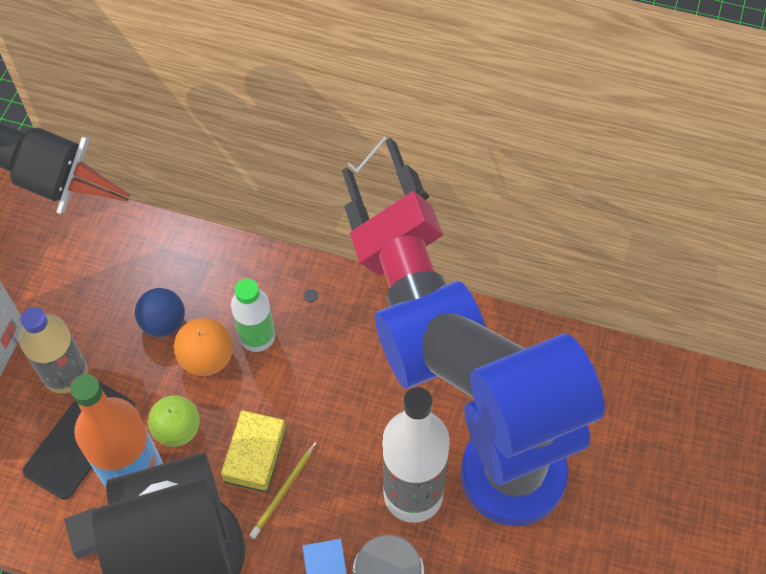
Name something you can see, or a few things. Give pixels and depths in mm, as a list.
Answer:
- pencil (281, 493): 1480 mm
- sponge (254, 451): 1481 mm

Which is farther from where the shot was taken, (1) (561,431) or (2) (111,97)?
(2) (111,97)

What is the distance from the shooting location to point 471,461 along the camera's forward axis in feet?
4.822

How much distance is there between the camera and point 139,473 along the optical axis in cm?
129.0

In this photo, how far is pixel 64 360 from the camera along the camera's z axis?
1489mm

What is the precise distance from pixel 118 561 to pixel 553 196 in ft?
3.154

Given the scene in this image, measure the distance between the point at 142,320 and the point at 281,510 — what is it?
316 mm

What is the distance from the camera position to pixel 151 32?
1756mm

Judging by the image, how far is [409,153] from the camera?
1.823 m

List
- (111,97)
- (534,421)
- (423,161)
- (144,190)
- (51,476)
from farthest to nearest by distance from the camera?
(144,190)
(111,97)
(423,161)
(51,476)
(534,421)

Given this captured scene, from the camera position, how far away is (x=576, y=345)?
123.8 centimetres

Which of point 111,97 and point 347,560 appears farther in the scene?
point 111,97

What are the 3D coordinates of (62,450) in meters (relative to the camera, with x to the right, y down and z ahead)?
(-0.415, 0.211, 1.509)

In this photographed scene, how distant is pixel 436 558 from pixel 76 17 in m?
0.981

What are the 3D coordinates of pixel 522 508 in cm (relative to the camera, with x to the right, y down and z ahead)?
(17.2, 27.4, 144.0)

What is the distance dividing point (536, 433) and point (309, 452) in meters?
0.390

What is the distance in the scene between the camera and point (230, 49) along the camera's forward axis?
1.733 meters

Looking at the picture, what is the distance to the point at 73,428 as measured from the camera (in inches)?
60.00
